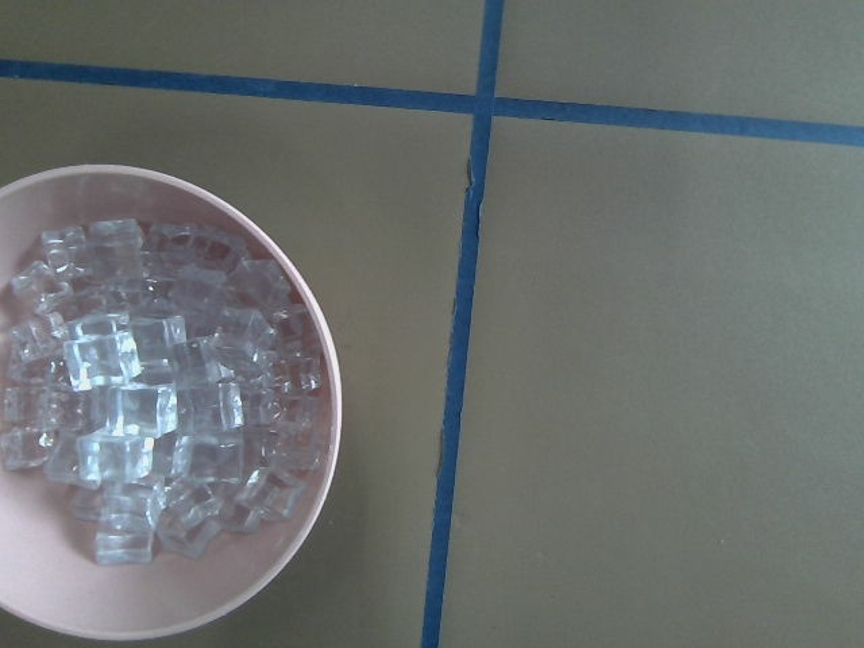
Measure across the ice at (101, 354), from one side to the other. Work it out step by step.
Real size ≈ 2.4 cm
Edges: (98, 336), (106, 384)
Size in pixels = √((106 - 98)² + (384 - 336)²) = 49 px
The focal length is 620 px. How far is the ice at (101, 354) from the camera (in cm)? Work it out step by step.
Distance = focal length × real size / size in pixels = 620 × 2.4 / 49 = 30.4 cm
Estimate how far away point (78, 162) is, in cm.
35.8
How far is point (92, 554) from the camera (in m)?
0.312
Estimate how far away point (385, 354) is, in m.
0.351
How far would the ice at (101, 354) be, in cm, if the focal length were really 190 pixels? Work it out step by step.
Distance = focal length × real size / size in pixels = 190 × 2.4 / 49 = 9.3 cm
